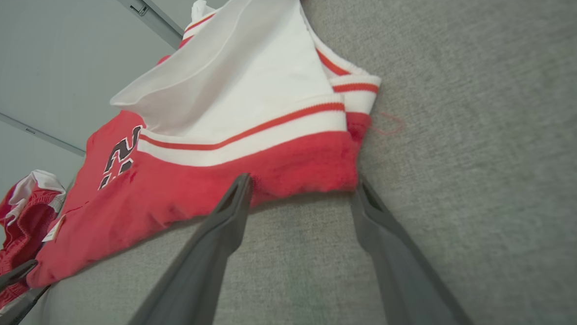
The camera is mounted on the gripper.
- Please tell me the depth of the surface at column 59, row 203 as seen from the camera.
- 376 mm
- camera to the surface at column 252, row 164 distance pls
- 105 mm
- How far away from the viewer does the surface at column 268, row 102 sit?
- 126 mm
- Compute the norm of the vector from the surface at column 268, row 102 to the surface at column 59, row 203.
- 445 mm
- depth from camera for the surface at column 398, row 79
- 100 mm
